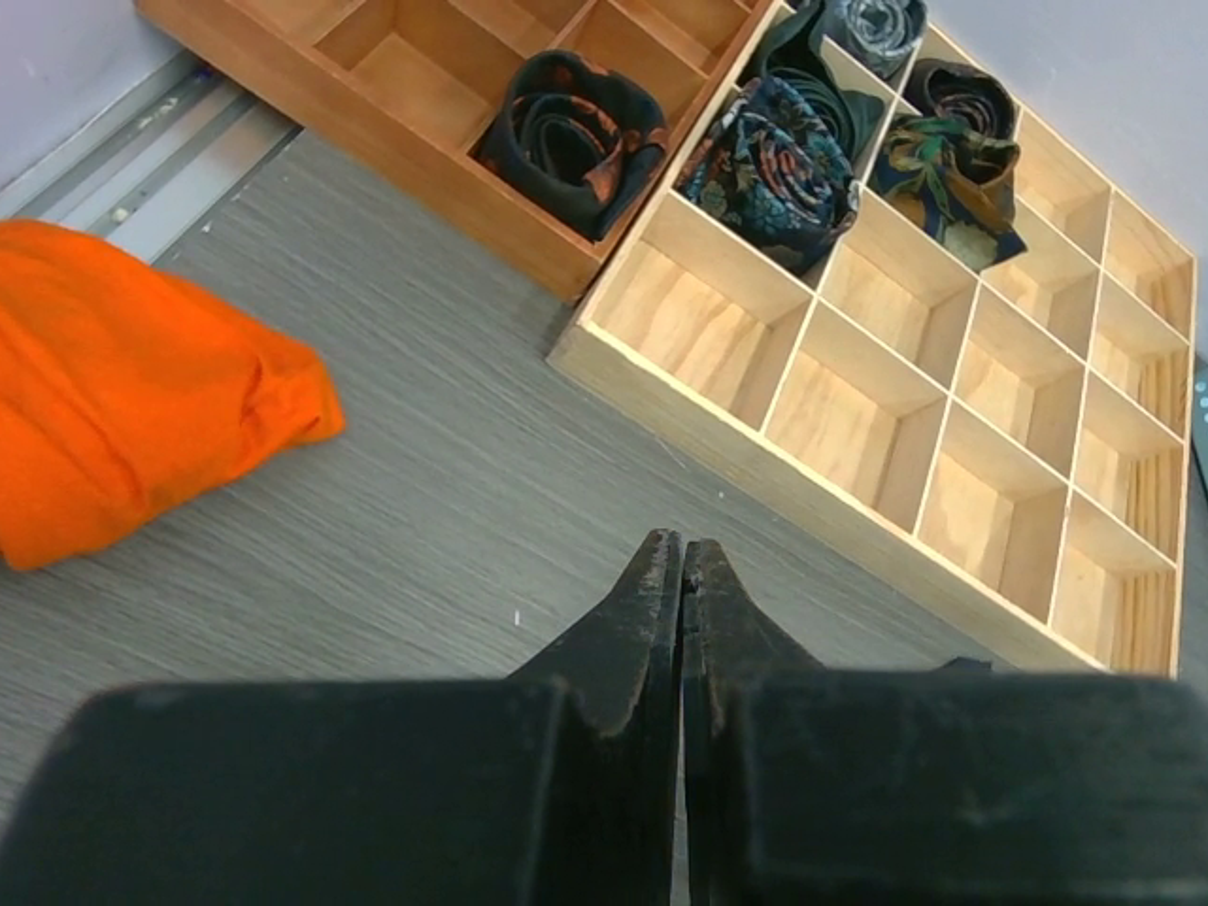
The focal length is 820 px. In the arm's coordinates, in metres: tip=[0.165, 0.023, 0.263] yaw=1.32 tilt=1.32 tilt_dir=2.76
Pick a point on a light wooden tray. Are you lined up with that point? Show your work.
Light wooden tray: pixel (935, 404)
Going straight down, the gripper lands at: (415, 707)
Gap right in the image ≈ 0.283 m
Gap up in the image ≈ 0.195 m
Image right, in the arm's axes = (cos(yaw), sin(yaw)) = (cos(1.32), sin(1.32)) = (0.248, 0.969)
Image up, in the arm's axes = (-sin(yaw), cos(yaw)) = (-0.969, 0.248)
Move = gap right × image right + gap up × image up = 0.283 × (0.248, 0.969) + 0.195 × (-0.969, 0.248) = (-0.119, 0.323) m
Goal = tip + move = (0.165, 0.023) + (-0.119, 0.323) = (0.046, 0.346) m
Length of the move = √((-0.119)² + 0.323²) = 0.344 m
Lined up (within 0.02 m)? 0.344 ≥ 0.02, so no
